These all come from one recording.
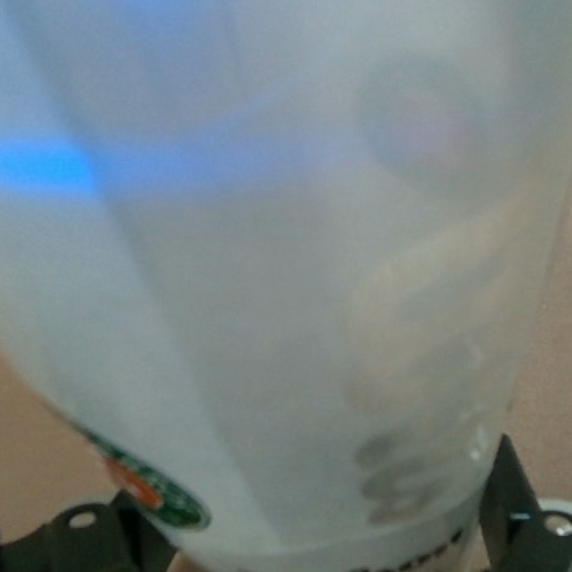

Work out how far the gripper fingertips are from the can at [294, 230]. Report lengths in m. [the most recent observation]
0.125

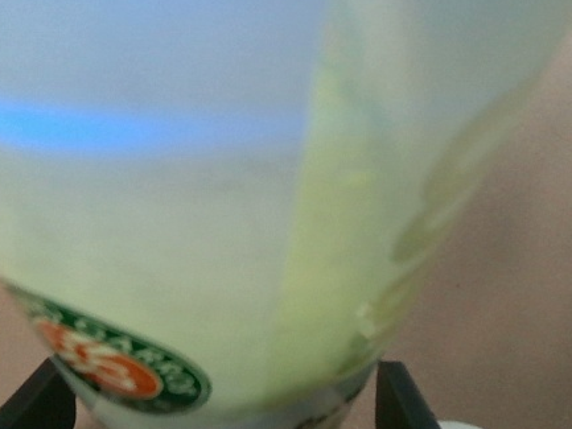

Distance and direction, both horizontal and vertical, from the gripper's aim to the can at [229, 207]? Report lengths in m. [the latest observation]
right: 0.007, up: 0.069

